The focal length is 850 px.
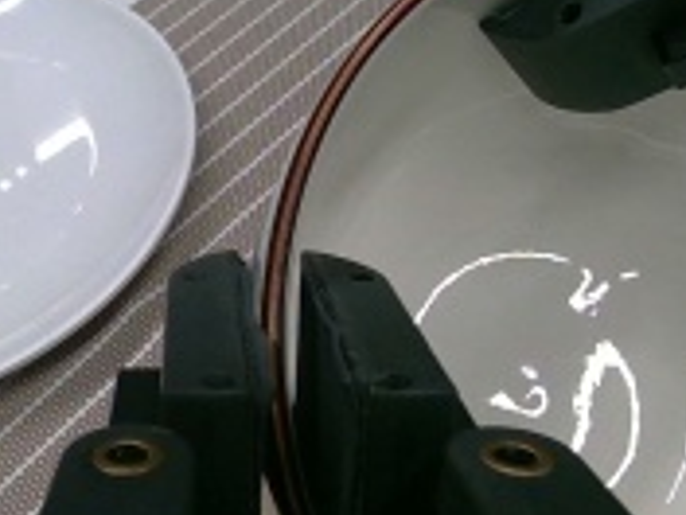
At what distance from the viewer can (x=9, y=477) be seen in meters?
0.22

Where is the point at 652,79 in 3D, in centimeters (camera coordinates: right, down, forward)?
(3.5, -2.0, 10.5)

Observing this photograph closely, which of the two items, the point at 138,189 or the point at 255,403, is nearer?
the point at 255,403

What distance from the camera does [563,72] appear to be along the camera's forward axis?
10.5 cm

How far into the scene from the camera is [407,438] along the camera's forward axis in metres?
0.07

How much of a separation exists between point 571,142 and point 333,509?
0.08 metres

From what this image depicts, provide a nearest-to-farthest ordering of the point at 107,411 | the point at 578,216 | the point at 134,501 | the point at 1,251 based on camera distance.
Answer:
1. the point at 134,501
2. the point at 578,216
3. the point at 107,411
4. the point at 1,251

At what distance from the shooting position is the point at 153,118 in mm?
287

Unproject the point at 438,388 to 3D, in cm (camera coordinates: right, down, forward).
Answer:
(0.8, 1.1, 7.3)

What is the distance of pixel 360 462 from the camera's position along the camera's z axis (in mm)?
73

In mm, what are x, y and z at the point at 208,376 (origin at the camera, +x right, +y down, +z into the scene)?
(-12, 11, 75)

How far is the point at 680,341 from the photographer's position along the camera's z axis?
0.15 metres

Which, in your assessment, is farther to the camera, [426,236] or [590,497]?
[426,236]

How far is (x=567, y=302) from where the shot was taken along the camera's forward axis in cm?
14.7

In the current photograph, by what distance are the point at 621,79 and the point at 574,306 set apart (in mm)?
51

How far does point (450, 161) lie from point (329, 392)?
5.5 centimetres

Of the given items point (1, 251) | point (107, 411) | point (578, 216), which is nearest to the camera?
point (578, 216)

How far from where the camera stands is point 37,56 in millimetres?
314

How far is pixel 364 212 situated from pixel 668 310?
0.06m

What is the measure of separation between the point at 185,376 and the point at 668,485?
0.10m

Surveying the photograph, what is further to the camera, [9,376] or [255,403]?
[9,376]

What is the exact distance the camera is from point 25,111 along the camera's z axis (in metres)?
0.30

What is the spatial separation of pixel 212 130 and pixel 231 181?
2.6cm
